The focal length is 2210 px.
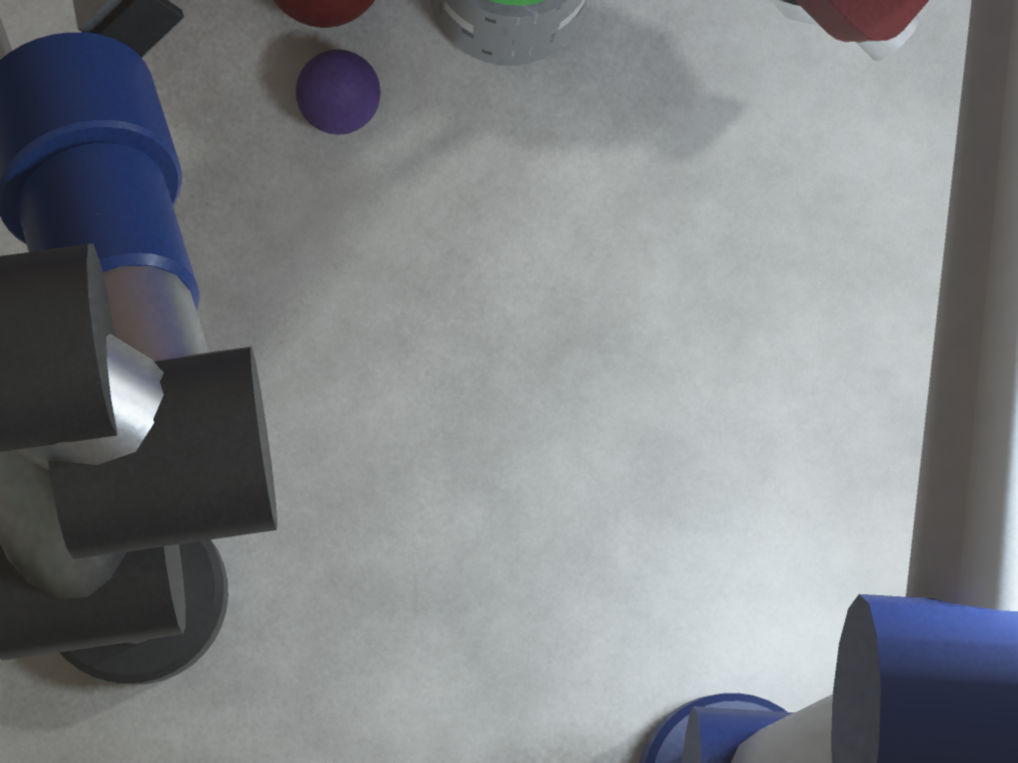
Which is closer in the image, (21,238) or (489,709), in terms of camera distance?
(21,238)

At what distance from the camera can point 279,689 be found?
42.80 inches

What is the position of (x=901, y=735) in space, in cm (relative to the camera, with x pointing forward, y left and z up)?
(57.1, -10.1, -9.1)

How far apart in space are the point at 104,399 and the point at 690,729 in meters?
0.332

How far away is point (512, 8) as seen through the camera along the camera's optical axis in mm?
1057

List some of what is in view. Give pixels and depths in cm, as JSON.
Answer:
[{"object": "ball", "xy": [338, 91], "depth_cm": 109.3}]

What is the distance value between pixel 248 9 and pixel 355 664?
340 millimetres

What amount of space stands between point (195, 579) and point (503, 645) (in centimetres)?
15.6

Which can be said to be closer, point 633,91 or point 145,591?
point 145,591

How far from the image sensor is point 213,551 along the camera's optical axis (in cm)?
106.4

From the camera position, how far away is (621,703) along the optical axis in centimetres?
109.4

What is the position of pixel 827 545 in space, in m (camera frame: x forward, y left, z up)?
(1.111, -0.160, -0.083)

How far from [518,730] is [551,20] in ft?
1.143

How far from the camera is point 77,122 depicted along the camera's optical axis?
860 millimetres

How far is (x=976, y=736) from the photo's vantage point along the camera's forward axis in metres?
0.571

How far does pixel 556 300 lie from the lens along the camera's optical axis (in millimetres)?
1125

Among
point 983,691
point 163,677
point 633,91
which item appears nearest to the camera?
point 983,691

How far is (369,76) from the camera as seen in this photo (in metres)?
1.102
